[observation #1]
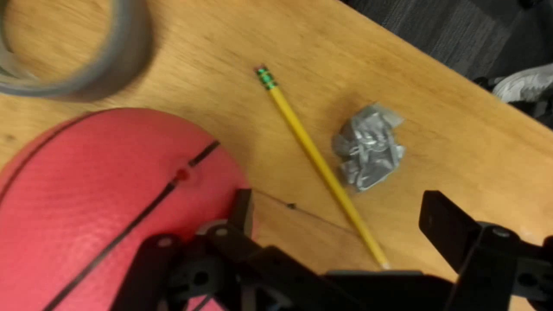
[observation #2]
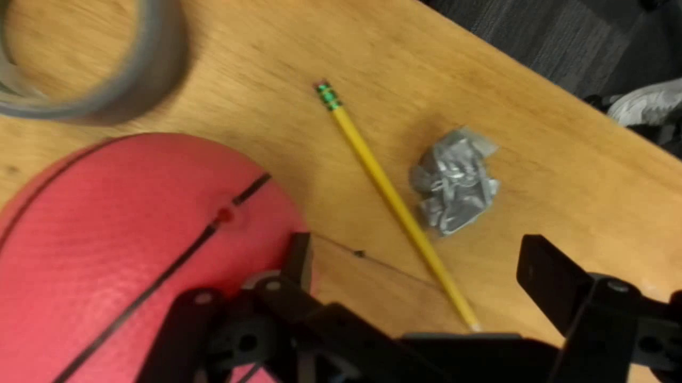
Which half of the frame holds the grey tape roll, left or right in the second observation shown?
left

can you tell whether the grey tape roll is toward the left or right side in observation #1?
left

